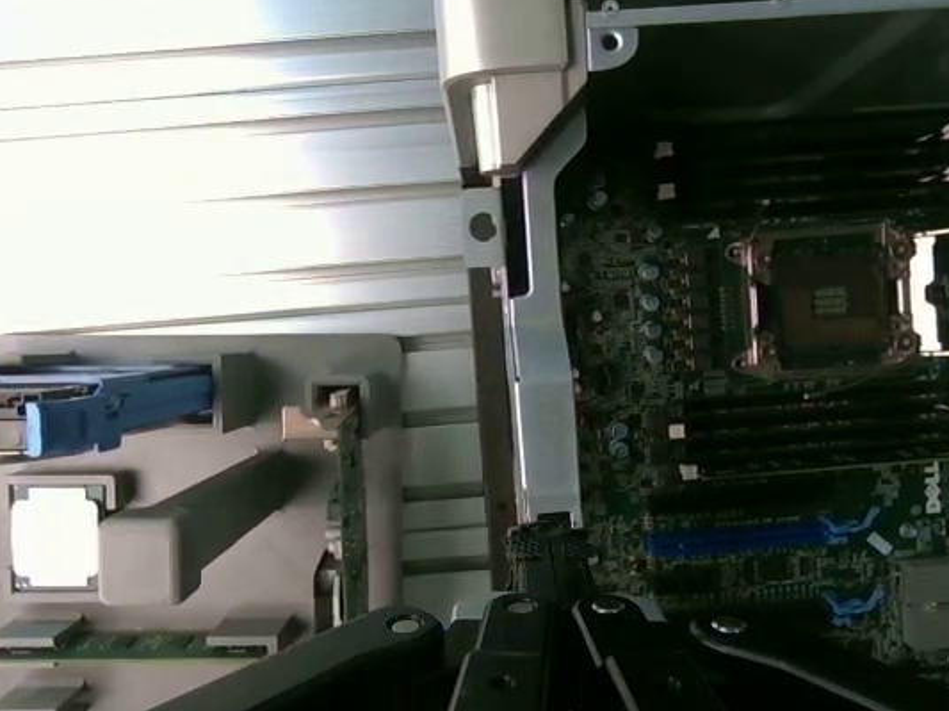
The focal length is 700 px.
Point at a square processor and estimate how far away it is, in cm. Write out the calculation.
Position in the image: (825, 296)
Edges: (749, 305), (907, 297)
Size in pixels = sqrt((907 - 749)**2 + (305 - 297)**2) = 158 px
True size ~ 8.0 cm
Depth = focal length * true size / size in pixels = 700 * 8.0 / 158 = 35.4 cm
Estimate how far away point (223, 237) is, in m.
0.37
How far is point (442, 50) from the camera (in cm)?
20.8
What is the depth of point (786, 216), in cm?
35.0
